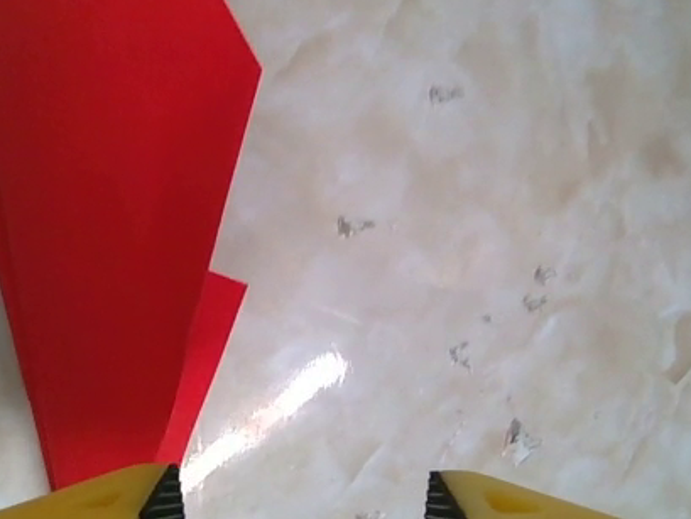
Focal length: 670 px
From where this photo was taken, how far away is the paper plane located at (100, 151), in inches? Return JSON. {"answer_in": 5.6}
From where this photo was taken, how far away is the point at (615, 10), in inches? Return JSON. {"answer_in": 10.2}
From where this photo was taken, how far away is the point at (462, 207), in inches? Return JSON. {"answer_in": 8.2}
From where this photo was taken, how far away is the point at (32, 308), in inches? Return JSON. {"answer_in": 5.3}
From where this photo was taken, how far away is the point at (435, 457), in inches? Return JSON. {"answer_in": 7.9}
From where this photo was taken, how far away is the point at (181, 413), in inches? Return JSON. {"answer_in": 6.0}
